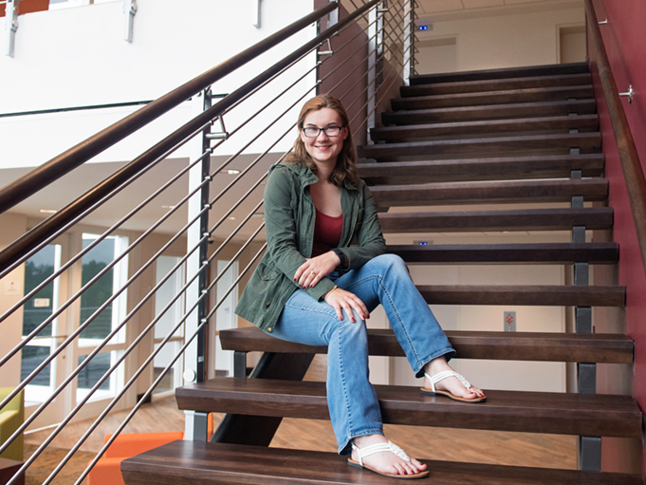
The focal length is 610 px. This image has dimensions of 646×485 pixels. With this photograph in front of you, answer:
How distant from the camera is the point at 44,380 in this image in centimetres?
780

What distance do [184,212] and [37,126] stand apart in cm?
282

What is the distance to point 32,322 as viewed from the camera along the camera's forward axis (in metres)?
7.73

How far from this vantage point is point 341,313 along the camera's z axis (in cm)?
148

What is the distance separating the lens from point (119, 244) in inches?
334

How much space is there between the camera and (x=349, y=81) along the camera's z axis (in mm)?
3385

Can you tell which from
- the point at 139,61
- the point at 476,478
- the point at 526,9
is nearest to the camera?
the point at 476,478

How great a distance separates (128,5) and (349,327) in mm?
2516

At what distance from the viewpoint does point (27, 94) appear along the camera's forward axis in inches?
134

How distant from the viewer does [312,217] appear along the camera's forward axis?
178cm

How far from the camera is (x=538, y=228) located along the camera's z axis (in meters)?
2.45

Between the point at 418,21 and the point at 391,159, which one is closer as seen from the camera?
the point at 391,159

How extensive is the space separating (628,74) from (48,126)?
113 inches

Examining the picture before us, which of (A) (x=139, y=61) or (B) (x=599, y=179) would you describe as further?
(A) (x=139, y=61)

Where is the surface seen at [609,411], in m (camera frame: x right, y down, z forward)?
(0.64, 0.38, 1.40)

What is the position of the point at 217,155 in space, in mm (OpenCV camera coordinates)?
(-578, -478, 3312)

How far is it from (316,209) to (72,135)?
6.83 feet

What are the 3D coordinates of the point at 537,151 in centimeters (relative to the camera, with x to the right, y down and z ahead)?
(109, -46, 316)

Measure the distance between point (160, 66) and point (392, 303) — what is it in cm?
217

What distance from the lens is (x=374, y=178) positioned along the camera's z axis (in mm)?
2950

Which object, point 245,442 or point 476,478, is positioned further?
point 245,442

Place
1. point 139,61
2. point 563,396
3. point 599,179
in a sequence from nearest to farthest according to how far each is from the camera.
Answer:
point 563,396
point 599,179
point 139,61

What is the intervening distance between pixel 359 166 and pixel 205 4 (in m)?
1.18
